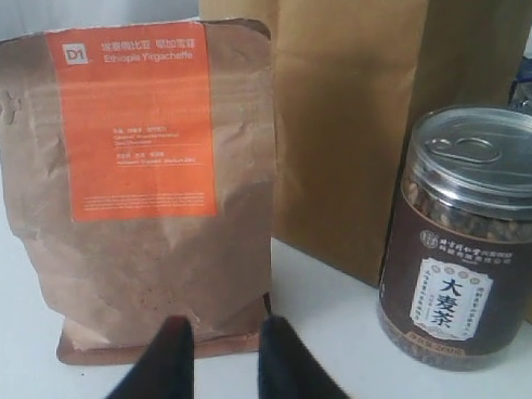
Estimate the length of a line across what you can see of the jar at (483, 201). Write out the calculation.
True span: about 13.6 cm
Endpoints: (442, 368), (506, 110)
Span in pixels = sqrt((506 - 442)^2 + (368 - 110)^2) = 266 px
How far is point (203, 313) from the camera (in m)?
0.280
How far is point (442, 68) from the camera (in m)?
0.268
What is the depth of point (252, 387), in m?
0.286
